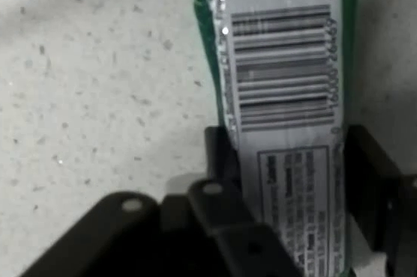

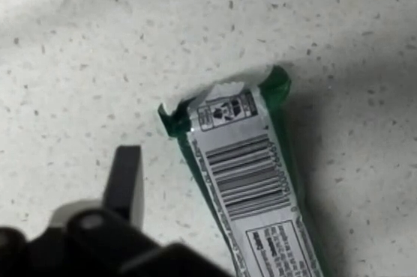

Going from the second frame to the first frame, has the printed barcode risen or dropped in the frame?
risen

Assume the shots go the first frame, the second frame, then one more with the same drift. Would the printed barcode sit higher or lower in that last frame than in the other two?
lower

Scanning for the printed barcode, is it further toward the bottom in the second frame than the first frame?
yes

